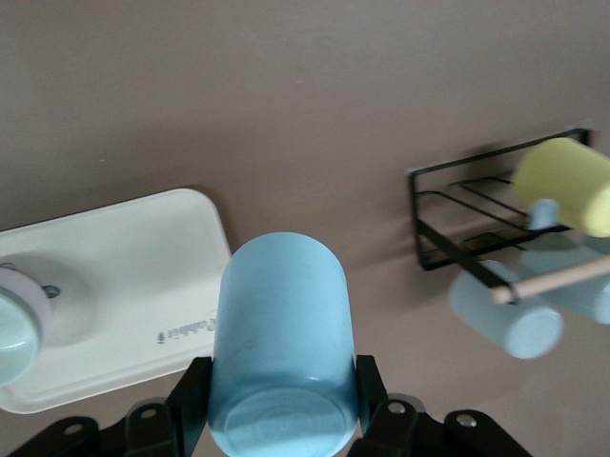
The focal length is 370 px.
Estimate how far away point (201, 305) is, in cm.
43.7
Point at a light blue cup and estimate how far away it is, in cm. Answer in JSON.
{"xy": [284, 394], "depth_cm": 12.5}
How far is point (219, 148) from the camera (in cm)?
37.9
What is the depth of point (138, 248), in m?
0.398
